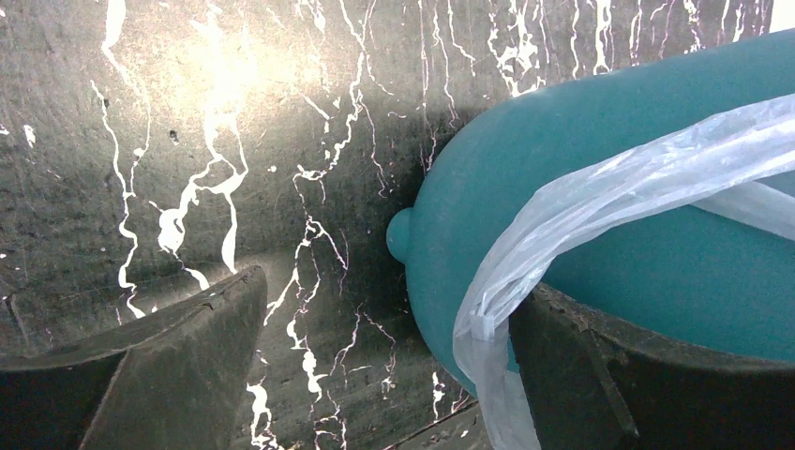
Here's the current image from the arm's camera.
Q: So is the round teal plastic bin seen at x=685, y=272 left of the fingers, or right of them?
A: Right.
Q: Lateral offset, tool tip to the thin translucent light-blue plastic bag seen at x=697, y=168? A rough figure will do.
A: Right 3 in.
